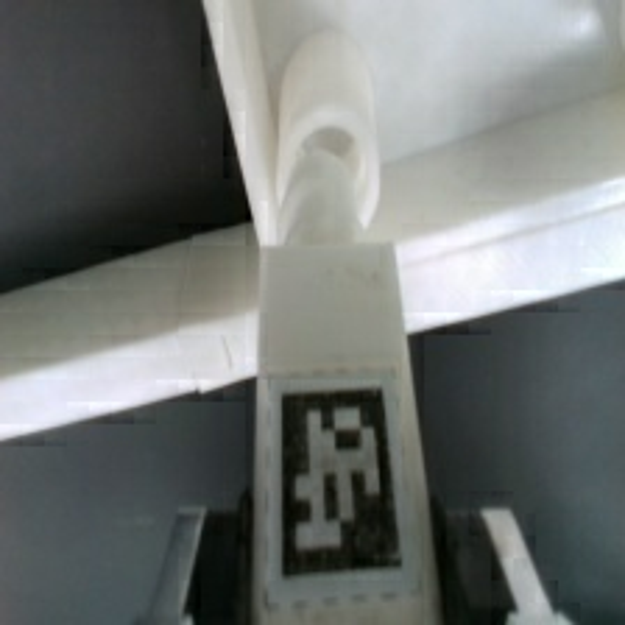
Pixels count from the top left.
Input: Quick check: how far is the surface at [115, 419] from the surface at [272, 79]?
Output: 0.151 metres.
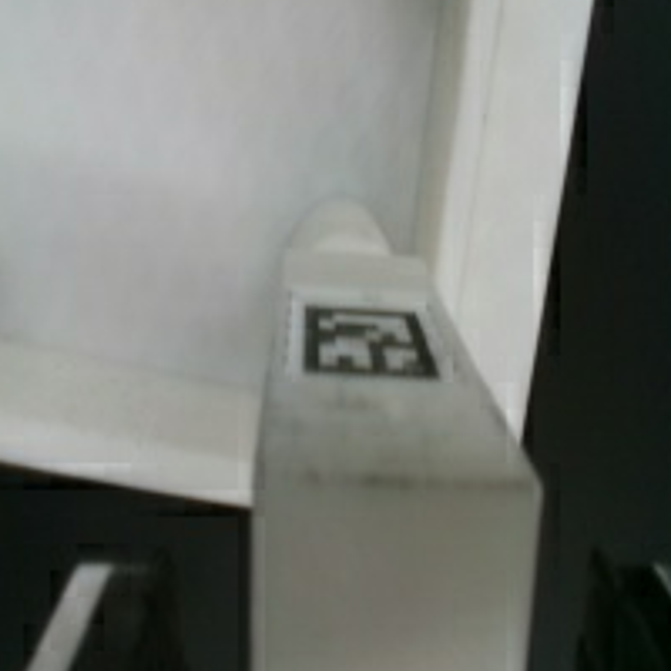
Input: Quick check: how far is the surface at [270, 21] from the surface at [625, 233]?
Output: 0.106 metres.
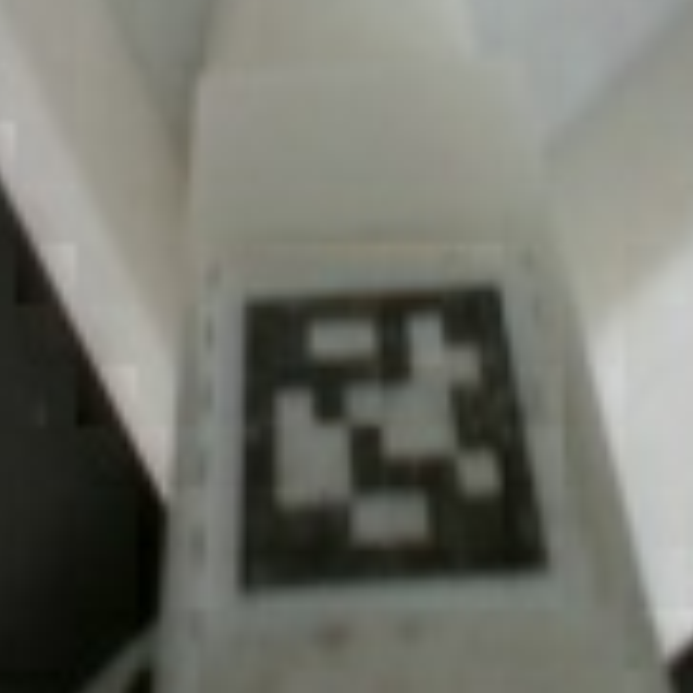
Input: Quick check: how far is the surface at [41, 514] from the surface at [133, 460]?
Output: 0.013 metres.
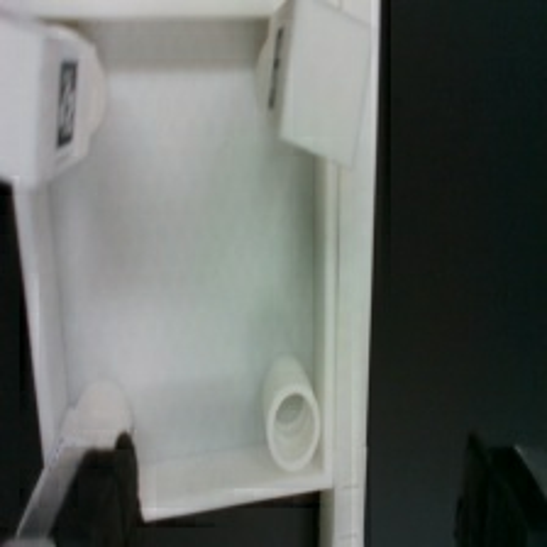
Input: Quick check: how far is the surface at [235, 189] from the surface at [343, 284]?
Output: 0.072 metres.
